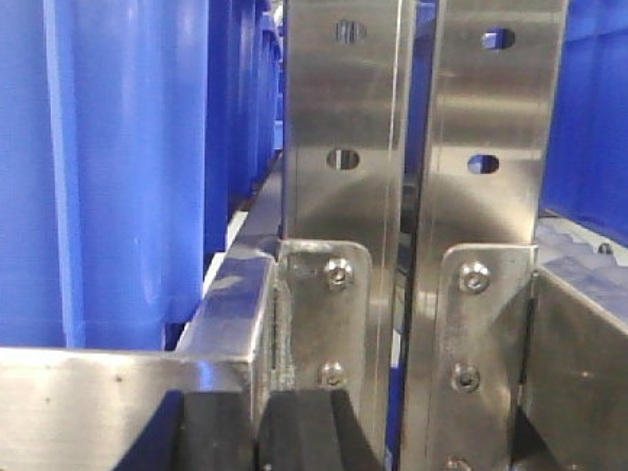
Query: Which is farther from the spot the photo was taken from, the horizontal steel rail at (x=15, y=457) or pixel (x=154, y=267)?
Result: That would be pixel (x=154, y=267).
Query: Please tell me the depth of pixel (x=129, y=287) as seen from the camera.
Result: Around 0.223 metres.
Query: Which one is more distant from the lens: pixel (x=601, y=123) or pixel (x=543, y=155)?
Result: Pixel (x=601, y=123), I'd say.
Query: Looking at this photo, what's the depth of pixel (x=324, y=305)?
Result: It's roughly 0.325 metres from the lens.
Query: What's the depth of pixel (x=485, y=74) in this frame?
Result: It's about 0.281 metres away.
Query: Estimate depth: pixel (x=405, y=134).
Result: Roughly 0.300 metres from the viewpoint.
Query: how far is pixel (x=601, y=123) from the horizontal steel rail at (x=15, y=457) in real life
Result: Approximately 0.450 metres.
